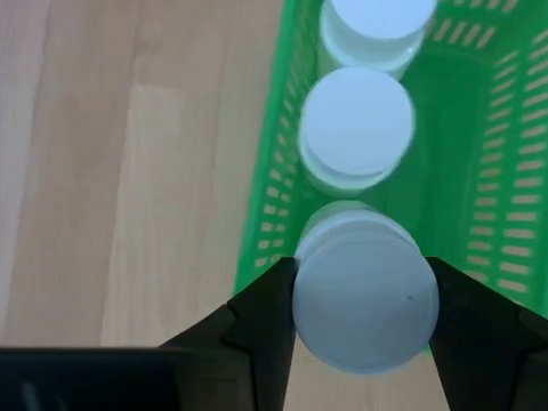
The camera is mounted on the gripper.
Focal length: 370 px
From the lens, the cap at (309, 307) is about 90 mm away.
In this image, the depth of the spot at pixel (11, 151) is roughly 204 mm.
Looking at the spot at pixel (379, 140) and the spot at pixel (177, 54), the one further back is the spot at pixel (177, 54).
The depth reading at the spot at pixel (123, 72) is 201 mm.
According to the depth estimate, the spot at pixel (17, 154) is 203 mm from the camera.
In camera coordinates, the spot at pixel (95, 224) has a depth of 198 mm.
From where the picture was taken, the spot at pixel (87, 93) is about 202 mm away.
